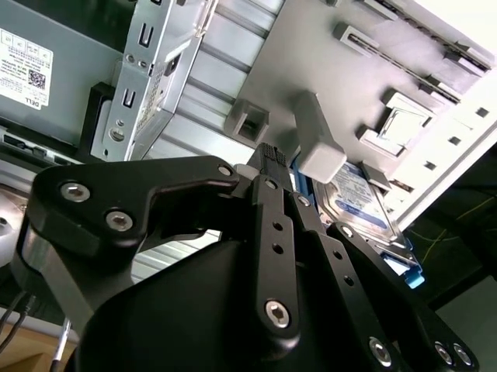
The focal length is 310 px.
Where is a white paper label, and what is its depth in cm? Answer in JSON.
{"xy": [25, 61], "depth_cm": 18.6}
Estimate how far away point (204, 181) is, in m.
0.103
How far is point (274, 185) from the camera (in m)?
0.128
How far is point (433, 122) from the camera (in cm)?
33.7
